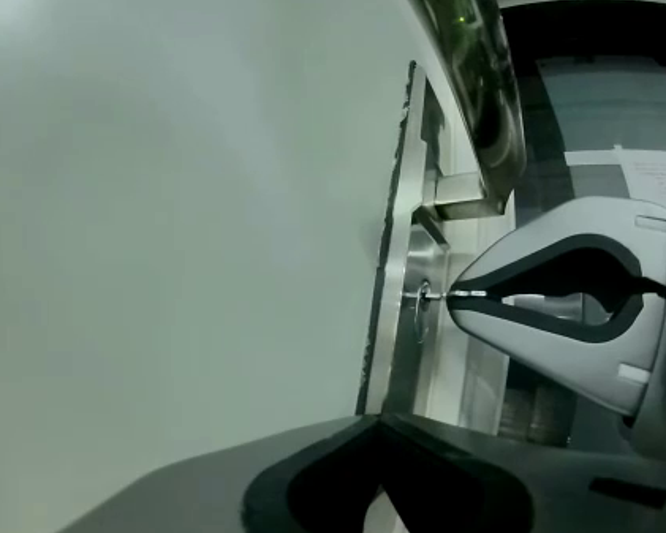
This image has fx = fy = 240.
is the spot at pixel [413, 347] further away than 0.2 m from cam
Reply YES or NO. NO
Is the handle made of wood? No, the handle looks like shiny metal.
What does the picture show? A white and black gripper holds a key at a lock beside a shiny metal handle, with another gripper's fingers at the bottom edge.
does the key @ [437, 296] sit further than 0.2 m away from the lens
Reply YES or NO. NO
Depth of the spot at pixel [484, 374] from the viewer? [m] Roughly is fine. 0.17
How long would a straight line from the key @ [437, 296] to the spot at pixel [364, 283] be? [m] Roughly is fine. 0.06
